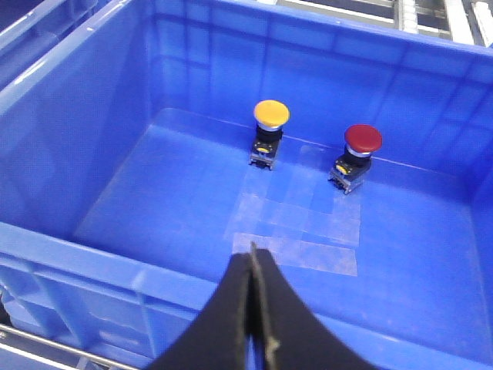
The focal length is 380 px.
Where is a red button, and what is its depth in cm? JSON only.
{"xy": [363, 138], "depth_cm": 39.5}
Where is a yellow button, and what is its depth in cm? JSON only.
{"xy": [271, 113], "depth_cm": 40.6}
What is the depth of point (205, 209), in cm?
41.4
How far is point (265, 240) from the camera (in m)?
0.397
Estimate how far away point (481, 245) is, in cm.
40.0
